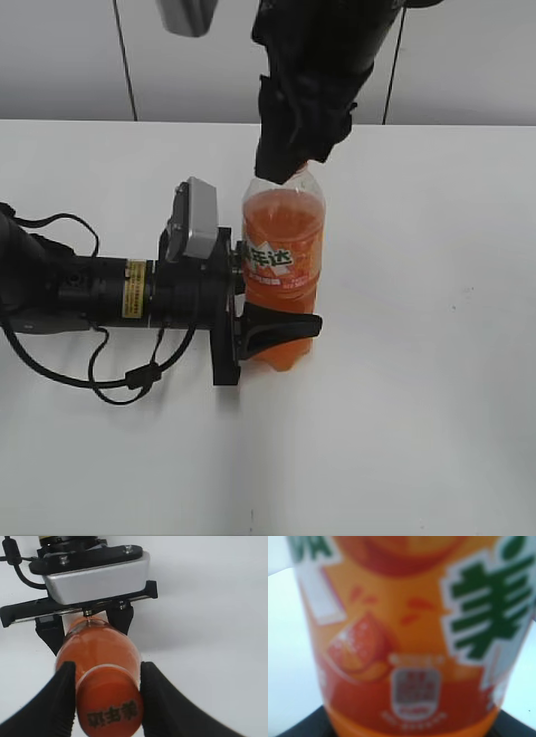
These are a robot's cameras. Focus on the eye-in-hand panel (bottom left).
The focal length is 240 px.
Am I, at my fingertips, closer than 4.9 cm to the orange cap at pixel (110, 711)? Yes.
